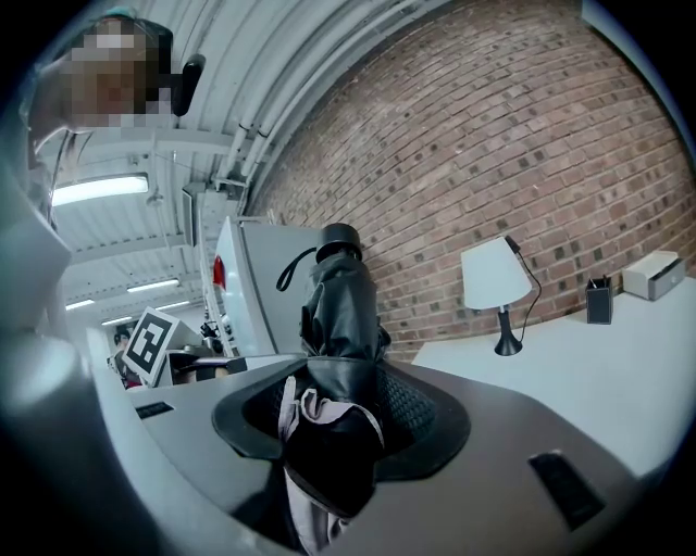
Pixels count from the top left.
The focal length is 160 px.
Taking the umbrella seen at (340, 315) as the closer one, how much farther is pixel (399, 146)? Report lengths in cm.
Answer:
Taking the umbrella seen at (340, 315) as the reference, pixel (399, 146) is farther away by 54.6 cm.
